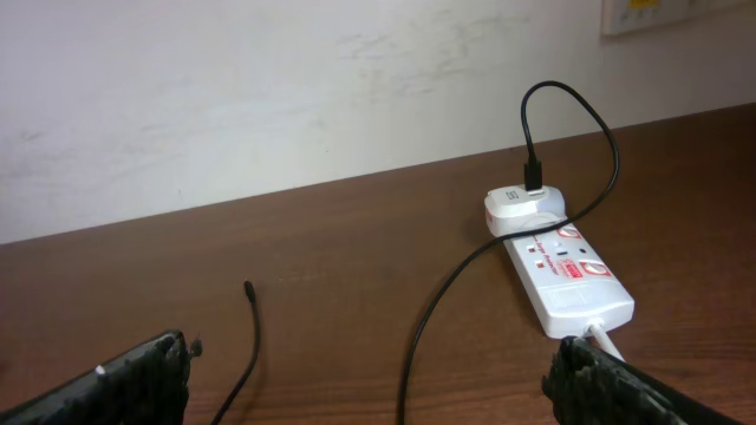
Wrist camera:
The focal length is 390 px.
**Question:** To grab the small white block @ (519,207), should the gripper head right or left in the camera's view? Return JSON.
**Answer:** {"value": "right"}

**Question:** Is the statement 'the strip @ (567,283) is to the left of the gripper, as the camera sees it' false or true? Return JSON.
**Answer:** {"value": "false"}

